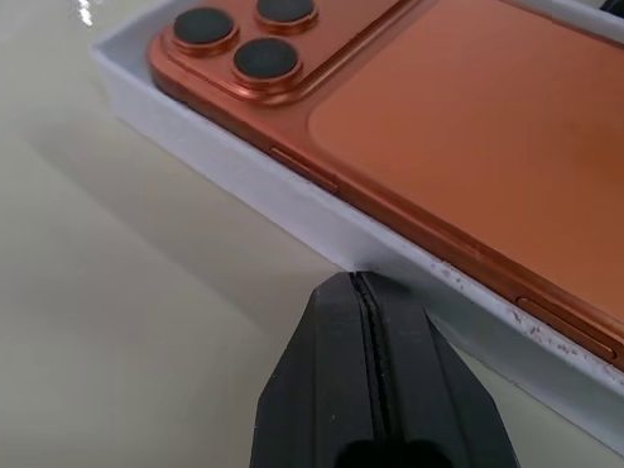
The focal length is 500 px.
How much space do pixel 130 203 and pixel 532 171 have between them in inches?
3.29

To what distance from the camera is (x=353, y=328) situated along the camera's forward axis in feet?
0.237

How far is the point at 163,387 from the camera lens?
8.9 centimetres

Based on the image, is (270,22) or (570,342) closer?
(570,342)

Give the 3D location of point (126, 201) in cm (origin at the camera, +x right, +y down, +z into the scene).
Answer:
(-4.2, -0.7, 11.2)

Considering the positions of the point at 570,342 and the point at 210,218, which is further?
the point at 210,218

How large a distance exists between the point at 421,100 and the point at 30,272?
0.284 ft

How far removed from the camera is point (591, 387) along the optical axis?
7.9 centimetres

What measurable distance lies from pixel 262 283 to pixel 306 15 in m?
0.058

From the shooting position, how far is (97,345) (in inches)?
3.66

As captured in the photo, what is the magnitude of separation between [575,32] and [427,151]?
2.22 inches

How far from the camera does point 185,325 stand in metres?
0.095

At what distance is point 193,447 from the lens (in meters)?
0.082

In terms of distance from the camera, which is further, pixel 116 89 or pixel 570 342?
pixel 116 89

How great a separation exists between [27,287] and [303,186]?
6.0 centimetres

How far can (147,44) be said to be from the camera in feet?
0.391

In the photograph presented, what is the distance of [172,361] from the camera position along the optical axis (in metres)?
0.091

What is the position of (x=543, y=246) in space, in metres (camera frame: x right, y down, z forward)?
(0.038, 0.002, 0.081)

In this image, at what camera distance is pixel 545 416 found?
91 mm

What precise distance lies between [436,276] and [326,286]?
0.73 inches

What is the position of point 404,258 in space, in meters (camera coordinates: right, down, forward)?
(0.016, 0.004, 0.086)
